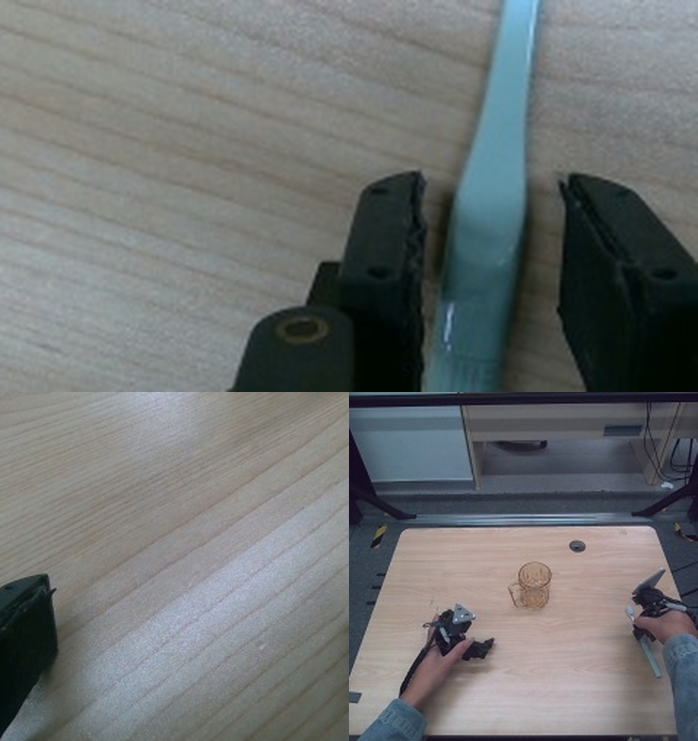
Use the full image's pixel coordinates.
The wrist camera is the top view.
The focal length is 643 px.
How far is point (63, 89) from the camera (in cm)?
11.0
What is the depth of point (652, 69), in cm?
10.5
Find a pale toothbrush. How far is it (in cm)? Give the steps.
Position in the image: (493, 198)
Opposite edges: (460, 180), (524, 189)
Size in the image = √((524 - 460)² + (189 - 180)²) = 65 px
Physical size ≈ 1.1 cm
Depth = focal length × physical size / size in the image = 643 × 1.1 / 65 = 10.9 cm
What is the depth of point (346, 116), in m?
0.109
